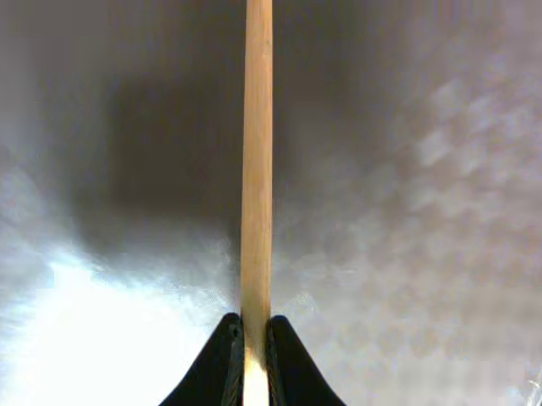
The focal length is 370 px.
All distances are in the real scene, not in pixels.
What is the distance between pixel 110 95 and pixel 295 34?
58 mm

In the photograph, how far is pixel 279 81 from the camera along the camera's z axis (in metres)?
0.11

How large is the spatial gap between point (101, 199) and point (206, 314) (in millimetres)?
51

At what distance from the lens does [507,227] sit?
155mm

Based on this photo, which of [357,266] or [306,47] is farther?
[357,266]

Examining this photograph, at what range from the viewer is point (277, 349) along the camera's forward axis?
0.240ft

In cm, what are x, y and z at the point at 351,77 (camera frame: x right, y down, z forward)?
(2.6, -4.1, 12.0)

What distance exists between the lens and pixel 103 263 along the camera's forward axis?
110 mm

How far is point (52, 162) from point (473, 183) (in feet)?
0.48

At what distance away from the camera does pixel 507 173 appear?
14.9 centimetres

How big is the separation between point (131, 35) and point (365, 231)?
9.9 cm

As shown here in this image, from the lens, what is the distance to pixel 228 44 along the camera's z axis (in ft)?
0.35

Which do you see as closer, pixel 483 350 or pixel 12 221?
pixel 12 221

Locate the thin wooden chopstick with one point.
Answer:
(258, 158)

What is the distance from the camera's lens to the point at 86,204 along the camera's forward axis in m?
0.10

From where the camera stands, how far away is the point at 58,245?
0.343 feet

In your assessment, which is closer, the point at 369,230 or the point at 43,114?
the point at 43,114

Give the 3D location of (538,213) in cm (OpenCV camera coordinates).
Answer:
(11.3, 0.5, 15.9)
